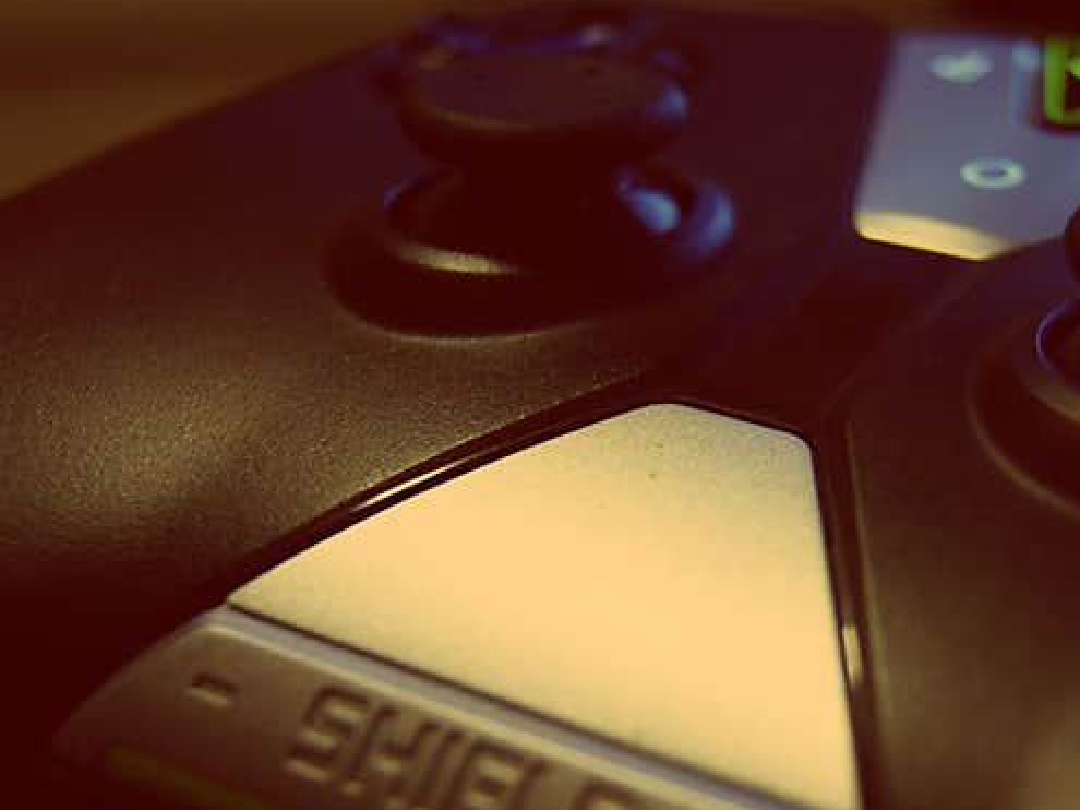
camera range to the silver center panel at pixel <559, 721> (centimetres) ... 12.3
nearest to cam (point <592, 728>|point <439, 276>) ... point <592, 728>
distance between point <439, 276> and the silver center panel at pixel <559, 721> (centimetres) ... 3.7
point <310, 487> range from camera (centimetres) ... 13.6
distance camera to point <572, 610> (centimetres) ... 12.7
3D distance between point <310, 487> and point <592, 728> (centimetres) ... 2.6
